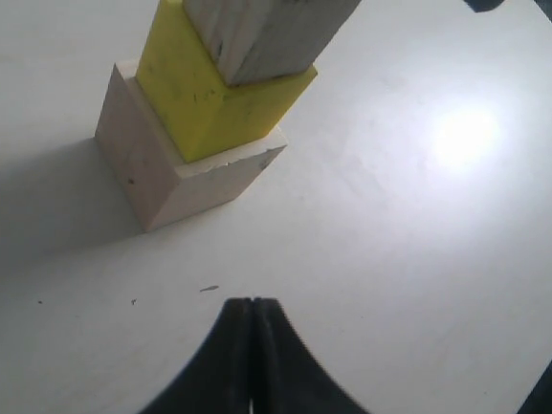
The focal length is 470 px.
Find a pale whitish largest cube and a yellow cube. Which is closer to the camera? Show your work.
Pale whitish largest cube: at (178, 176), depth: about 25.0 cm
Yellow cube: at (207, 100), depth: about 21.9 cm
Comparison: 21.9 < 25.0
Closer: yellow cube
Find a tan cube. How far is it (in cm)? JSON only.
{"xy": [253, 39], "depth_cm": 18.6}
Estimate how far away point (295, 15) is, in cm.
18.3
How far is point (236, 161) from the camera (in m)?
0.272
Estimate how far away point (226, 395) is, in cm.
7.4
